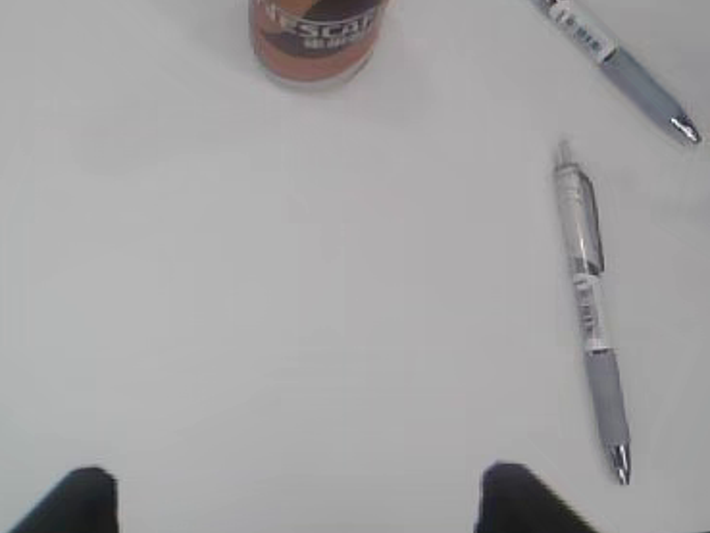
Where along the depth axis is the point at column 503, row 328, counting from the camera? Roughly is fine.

0.41 meters.

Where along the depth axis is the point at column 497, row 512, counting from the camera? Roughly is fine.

0.11 meters.

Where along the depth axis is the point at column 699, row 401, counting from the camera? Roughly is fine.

0.42 meters.

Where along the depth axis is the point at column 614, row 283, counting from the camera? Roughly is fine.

0.42 meters.

